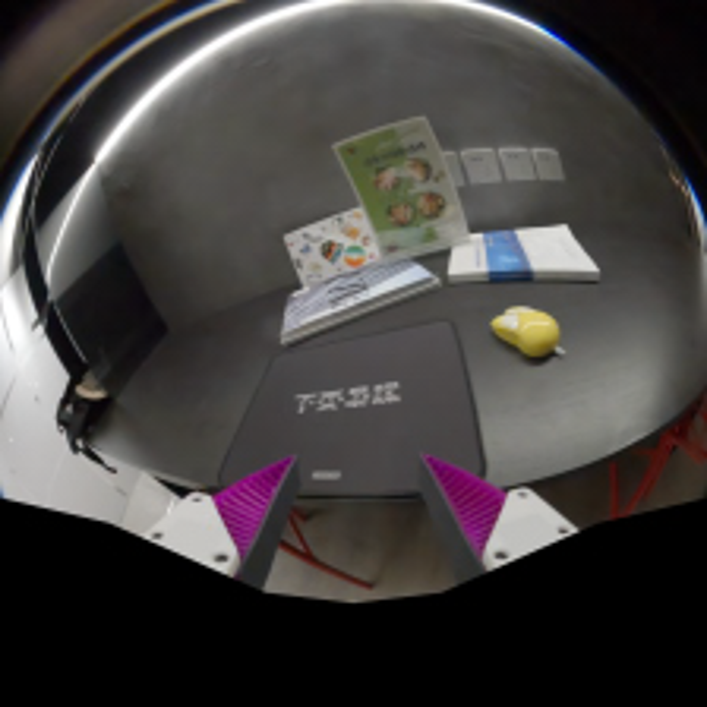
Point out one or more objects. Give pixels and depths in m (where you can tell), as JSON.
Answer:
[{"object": "grey desk", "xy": [601, 396]}, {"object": "yellow mouse", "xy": [528, 329], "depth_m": 0.269}, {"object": "dark mouse mat", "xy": [355, 405], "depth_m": 0.315}, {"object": "green leaflet", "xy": [392, 165], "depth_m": 0.478}, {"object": "red cable", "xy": [326, 569]}]

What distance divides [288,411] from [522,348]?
298mm

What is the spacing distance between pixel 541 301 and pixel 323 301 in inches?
16.28

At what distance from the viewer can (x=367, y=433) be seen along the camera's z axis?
0.277 meters

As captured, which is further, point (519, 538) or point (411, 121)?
point (411, 121)

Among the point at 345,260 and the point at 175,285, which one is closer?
the point at 345,260

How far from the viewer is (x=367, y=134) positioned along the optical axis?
438mm

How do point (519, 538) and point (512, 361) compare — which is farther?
point (512, 361)

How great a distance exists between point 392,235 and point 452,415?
18.16 inches

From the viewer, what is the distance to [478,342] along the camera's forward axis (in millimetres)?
330

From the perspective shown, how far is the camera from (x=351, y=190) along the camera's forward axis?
59.4cm

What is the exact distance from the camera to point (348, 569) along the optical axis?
3.182ft

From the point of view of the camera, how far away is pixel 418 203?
52.4cm

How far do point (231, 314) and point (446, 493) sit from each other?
0.796 meters

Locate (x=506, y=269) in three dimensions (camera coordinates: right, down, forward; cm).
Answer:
(26.0, -14.1, 40.5)

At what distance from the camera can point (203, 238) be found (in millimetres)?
707

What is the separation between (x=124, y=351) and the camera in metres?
0.956

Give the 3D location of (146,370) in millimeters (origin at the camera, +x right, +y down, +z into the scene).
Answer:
(-673, 59, 706)
